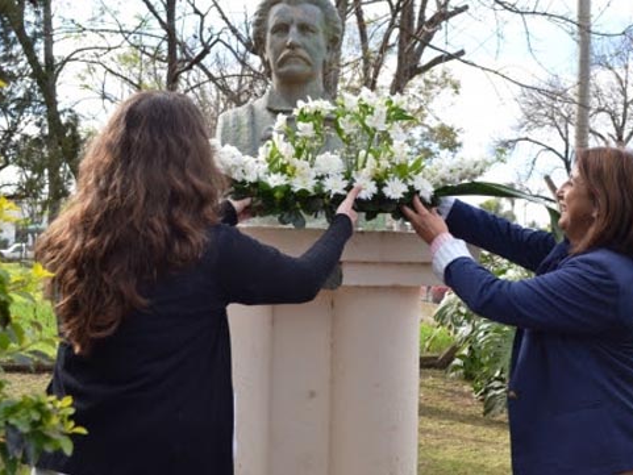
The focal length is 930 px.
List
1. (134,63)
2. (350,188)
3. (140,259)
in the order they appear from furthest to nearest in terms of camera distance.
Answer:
(134,63) > (350,188) > (140,259)

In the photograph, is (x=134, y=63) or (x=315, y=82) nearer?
(x=315, y=82)

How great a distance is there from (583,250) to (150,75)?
12.2 m

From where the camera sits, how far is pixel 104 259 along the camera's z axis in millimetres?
2225

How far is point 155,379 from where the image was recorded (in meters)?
2.24

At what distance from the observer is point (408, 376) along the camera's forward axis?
11.8 ft

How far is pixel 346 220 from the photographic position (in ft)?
8.75

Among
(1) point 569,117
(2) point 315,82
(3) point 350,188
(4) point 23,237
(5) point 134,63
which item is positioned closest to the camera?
(3) point 350,188

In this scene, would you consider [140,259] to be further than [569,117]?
No

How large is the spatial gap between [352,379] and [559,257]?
1.10 meters

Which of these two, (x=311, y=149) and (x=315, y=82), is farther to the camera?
(x=315, y=82)

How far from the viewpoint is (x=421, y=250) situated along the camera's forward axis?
3383 mm

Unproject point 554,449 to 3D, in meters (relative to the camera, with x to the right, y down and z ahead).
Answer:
(0.64, 0.57, 2.49)

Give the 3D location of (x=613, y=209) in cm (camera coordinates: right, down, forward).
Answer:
(80, -7, 248)

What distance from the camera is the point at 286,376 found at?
3.52 meters

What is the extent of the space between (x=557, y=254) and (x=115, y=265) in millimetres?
1287

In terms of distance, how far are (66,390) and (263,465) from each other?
1.37m

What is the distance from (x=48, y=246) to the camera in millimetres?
2346

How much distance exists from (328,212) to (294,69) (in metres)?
1.02

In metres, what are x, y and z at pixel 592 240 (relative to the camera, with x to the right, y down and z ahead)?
(0.75, 0.01, 2.51)

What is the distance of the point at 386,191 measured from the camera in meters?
2.87

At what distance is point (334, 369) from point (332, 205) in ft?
2.75

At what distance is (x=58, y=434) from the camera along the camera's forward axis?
1.78 meters
